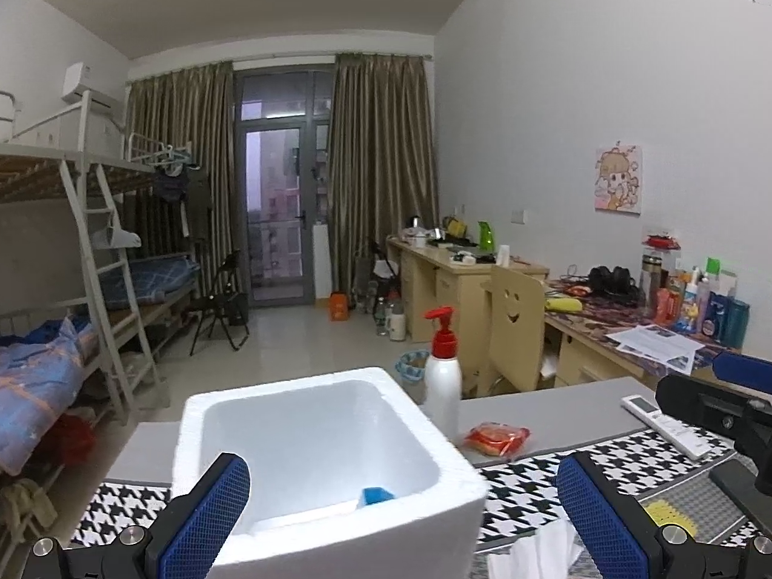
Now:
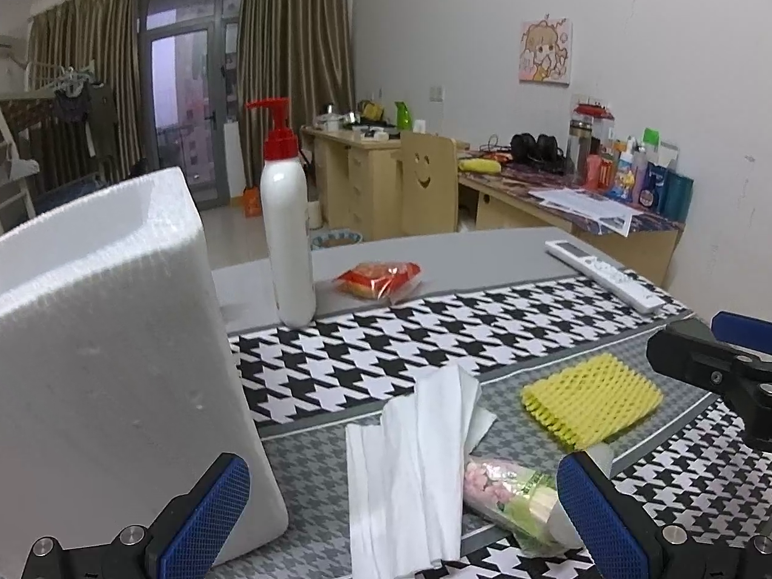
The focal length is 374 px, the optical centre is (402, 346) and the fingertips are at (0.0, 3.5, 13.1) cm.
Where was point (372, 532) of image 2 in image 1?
out of view
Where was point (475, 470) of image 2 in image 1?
out of view
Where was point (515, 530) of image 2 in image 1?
out of view
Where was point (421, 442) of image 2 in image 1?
[542, 566]
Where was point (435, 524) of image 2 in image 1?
out of view
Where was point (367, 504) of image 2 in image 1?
out of view
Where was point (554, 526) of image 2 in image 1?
out of view
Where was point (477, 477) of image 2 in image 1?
out of view
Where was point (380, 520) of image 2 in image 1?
out of view
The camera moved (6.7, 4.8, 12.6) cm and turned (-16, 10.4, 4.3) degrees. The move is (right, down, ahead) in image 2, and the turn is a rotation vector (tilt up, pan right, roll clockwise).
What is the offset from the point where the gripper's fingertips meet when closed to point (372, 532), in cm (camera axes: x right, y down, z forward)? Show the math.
In image 1: out of view, so can't triangulate
Estimated depth ≈ 17.4 cm
Right of the camera ≈ -1.5 cm
Down from the camera ≈ 9.5 cm
From the fingertips = (right, down, depth) − fingertips = (-1.5, 9.5, 17.4) − (0.0, 3.5, 13.1) = (-1.5, 6.0, 4.3) cm
Is that point where the fingertips would close? no
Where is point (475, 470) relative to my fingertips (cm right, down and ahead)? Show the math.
In image 1: out of view, so can't triangulate
Estimated depth ≈ 17.6 cm
Right of the camera ≈ 3.7 cm
Down from the camera ≈ 6.1 cm
From the fingertips = (right, down, depth) − fingertips = (3.7, 6.1, 17.6) − (0.0, 3.5, 13.1) = (3.7, 2.6, 4.5) cm
Is that point where the fingertips would close? no
